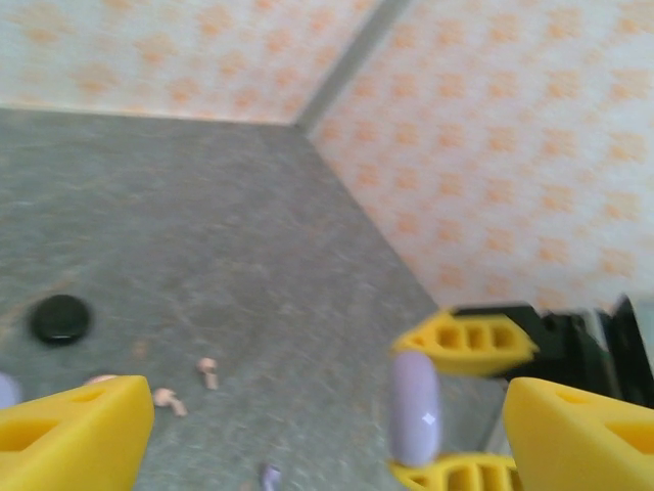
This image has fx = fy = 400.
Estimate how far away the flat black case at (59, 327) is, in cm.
36.9
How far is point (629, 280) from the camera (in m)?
0.657
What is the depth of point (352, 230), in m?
0.780
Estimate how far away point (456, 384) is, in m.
0.680
